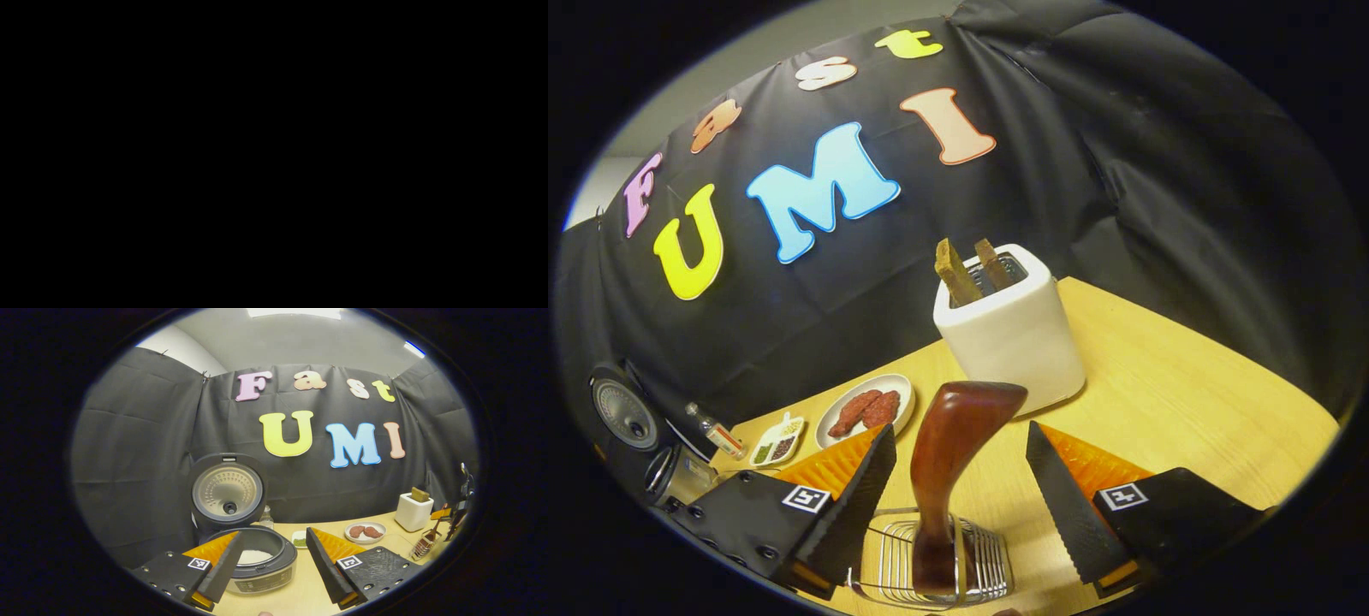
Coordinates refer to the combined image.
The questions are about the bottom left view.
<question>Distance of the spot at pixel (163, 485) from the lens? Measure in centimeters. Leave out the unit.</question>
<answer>60.5</answer>
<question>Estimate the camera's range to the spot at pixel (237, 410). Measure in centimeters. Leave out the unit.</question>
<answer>90.8</answer>
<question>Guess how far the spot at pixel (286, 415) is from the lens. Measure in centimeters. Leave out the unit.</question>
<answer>86.4</answer>
